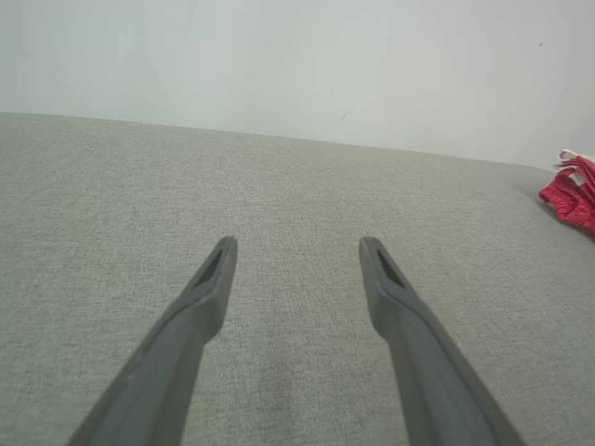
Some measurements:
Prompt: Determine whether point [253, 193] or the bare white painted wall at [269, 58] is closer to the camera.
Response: point [253, 193]

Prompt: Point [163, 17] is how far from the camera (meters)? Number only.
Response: 0.399

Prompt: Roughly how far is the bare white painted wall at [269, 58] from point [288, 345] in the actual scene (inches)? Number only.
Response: 17.4

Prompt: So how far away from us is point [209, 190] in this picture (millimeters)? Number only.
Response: 241

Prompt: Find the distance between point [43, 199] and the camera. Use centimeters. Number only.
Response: 19.7

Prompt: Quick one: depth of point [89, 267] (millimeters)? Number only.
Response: 161

